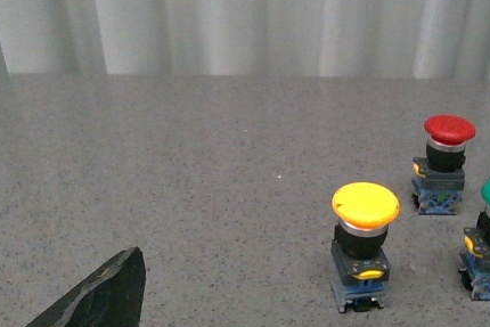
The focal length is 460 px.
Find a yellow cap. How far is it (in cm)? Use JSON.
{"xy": [368, 206], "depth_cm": 25.9}
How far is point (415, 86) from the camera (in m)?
0.66
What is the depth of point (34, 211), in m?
0.38
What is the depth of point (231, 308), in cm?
28.8
